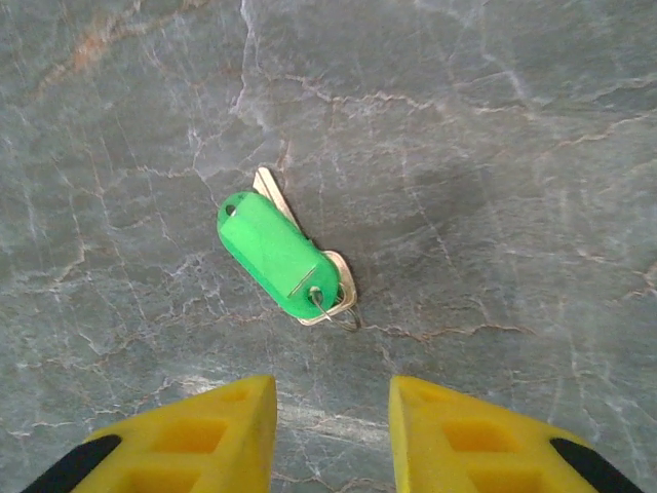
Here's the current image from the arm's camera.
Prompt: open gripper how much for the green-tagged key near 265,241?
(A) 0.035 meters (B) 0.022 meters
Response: B

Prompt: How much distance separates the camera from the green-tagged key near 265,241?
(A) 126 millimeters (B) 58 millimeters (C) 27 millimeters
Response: A

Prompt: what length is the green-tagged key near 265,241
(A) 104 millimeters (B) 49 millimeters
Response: B

